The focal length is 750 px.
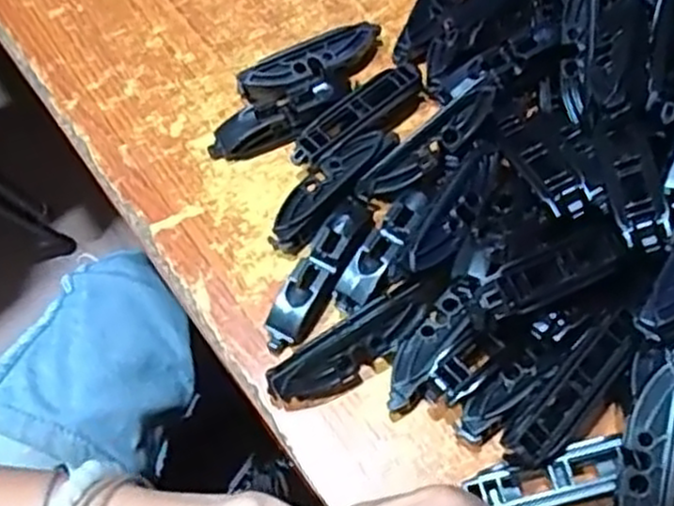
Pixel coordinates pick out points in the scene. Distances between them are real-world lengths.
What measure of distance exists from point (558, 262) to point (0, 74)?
3.454ft

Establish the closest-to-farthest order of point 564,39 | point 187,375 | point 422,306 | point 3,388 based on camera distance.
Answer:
point 422,306 → point 564,39 → point 3,388 → point 187,375

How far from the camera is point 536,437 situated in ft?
0.93

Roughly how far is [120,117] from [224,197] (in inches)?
2.99

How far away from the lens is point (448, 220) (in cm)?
32.4

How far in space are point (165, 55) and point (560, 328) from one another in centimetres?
25.9

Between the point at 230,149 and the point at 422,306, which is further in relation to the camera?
the point at 230,149

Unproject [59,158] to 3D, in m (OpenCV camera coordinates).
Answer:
(-0.414, -0.141, 1.123)

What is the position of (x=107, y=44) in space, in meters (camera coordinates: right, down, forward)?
(-0.126, -0.115, 0.414)

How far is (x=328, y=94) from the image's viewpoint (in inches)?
14.73

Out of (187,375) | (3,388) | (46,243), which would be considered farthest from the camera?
(46,243)

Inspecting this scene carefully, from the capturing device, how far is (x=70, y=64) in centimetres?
40.7

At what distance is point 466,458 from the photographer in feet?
1.02

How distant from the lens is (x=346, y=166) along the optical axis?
358 mm

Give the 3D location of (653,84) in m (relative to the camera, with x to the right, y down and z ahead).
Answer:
(0.136, -0.072, 0.317)

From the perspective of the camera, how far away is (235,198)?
36.9cm

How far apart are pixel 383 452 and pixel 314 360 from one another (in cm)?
4.9

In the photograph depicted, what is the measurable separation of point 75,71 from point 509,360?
27.4 cm

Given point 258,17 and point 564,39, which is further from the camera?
point 258,17

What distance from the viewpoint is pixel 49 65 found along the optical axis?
408 mm

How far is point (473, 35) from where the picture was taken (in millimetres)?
366

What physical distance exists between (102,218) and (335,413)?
838 millimetres

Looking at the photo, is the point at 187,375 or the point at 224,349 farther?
the point at 187,375
